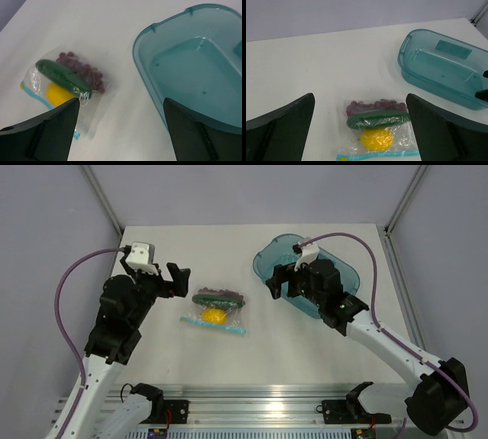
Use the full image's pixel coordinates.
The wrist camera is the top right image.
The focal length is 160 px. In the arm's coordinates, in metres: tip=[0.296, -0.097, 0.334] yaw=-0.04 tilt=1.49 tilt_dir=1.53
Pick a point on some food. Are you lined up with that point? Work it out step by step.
Food: pixel (377, 120)
Where the gripper would land if lowered straight down: (351, 156)
Error right in the picture ≈ 0.056 m
Error up in the picture ≈ 0.069 m
Picture right, in the arm's axes = (cos(yaw), sin(yaw)) = (cos(-0.04), sin(-0.04)) = (0.999, -0.040)
Picture up, in the arm's axes = (-sin(yaw), cos(yaw)) = (0.040, 0.999)
Move = error right × picture right + error up × picture up = 0.056 × (0.999, -0.040) + 0.069 × (0.040, 0.999) = (0.059, 0.067) m
New position = tip + move = (0.296, -0.097) + (0.059, 0.067) = (0.355, -0.030) m
Length of the move = √(0.059² + 0.067²) = 0.089 m
Lined up (within 0.02 m)? 0.089 ≥ 0.02, so no
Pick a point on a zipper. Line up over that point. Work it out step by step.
Zipper: pixel (379, 155)
Where the gripper would land if lowered straight down: (351, 156)
Error right in the picture ≈ 0.072 m
Error up in the picture ≈ 0.006 m
Picture right, in the arm's axes = (cos(yaw), sin(yaw)) = (cos(-0.04), sin(-0.04)) = (0.999, -0.040)
Picture up, in the arm's axes = (-sin(yaw), cos(yaw)) = (0.040, 0.999)
Move = error right × picture right + error up × picture up = 0.072 × (0.999, -0.040) + 0.006 × (0.040, 0.999) = (0.072, 0.003) m
New position = tip + move = (0.296, -0.097) + (0.072, 0.003) = (0.368, -0.094) m
Length of the move = √(0.072² + 0.003²) = 0.072 m
Already lined up (within 0.02 m)? 0.072 ≥ 0.02, so no
